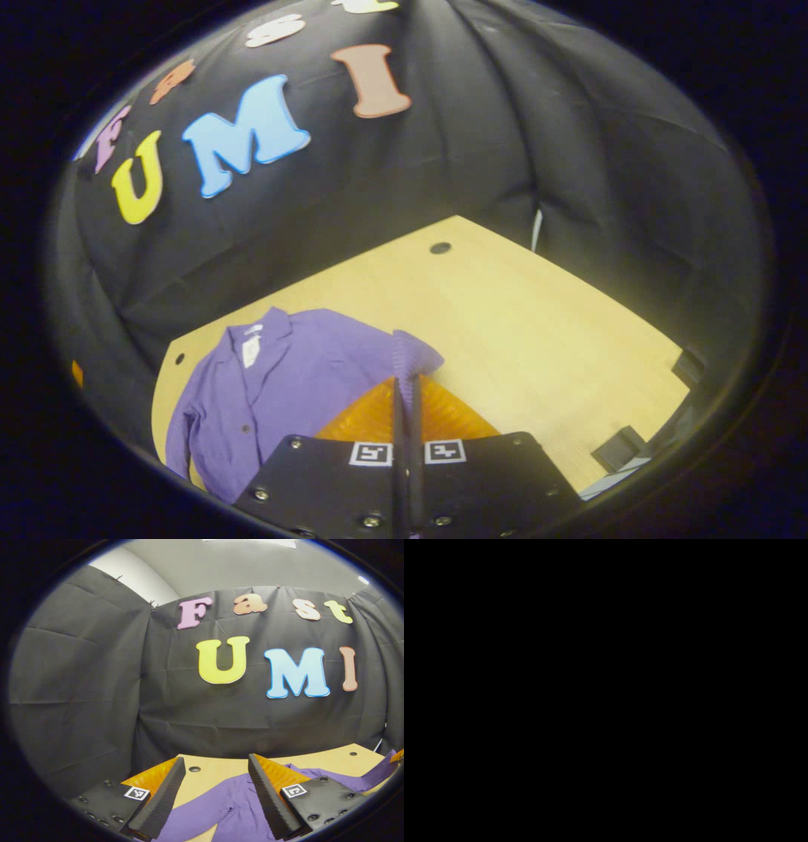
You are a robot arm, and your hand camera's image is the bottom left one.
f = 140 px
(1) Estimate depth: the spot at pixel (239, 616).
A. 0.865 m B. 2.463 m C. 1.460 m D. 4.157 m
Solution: A
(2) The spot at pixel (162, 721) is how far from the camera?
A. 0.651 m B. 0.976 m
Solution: B
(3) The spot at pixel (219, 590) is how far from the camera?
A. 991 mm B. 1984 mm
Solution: A
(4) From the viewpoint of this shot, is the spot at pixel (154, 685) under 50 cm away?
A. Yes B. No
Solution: B
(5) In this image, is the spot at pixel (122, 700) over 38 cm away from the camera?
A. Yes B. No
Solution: A
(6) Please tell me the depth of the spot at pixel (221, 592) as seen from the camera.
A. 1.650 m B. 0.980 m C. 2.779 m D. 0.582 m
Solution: B
